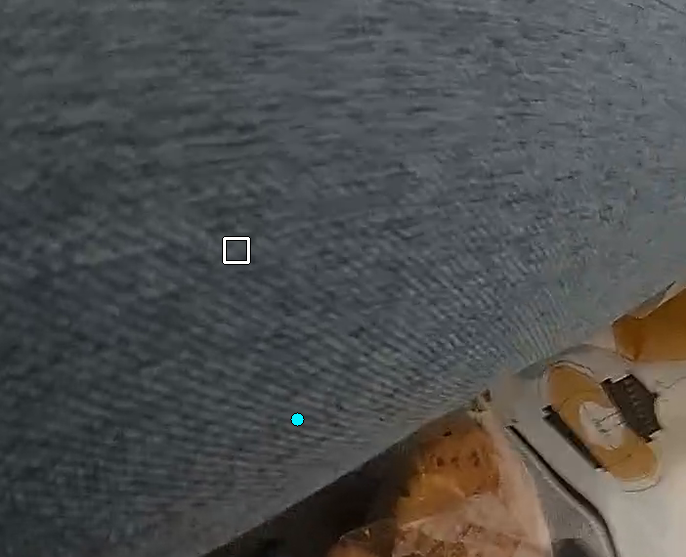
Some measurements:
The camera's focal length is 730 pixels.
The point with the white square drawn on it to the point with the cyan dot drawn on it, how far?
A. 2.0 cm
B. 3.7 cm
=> A.
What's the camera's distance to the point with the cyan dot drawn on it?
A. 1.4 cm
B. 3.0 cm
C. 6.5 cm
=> C.
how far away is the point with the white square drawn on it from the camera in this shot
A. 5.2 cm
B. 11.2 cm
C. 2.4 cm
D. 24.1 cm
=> A.
